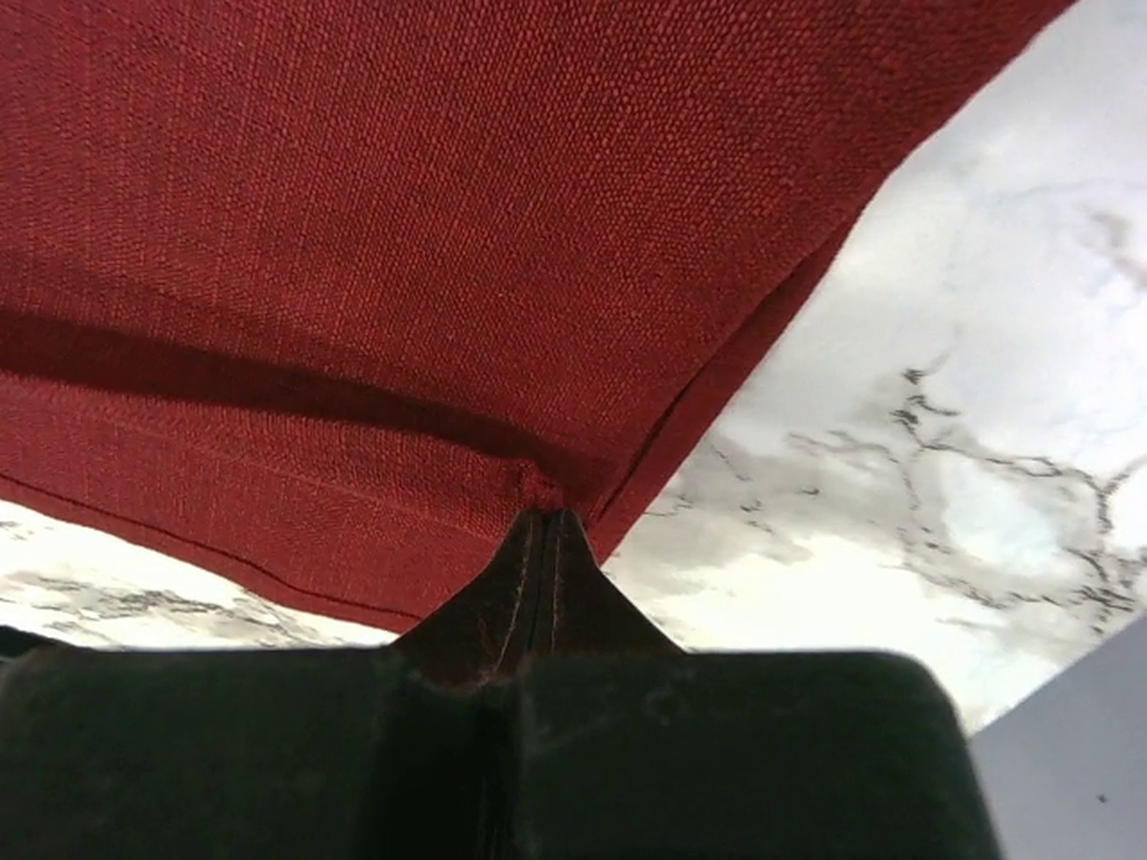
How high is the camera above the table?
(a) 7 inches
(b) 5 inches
(b) 5 inches
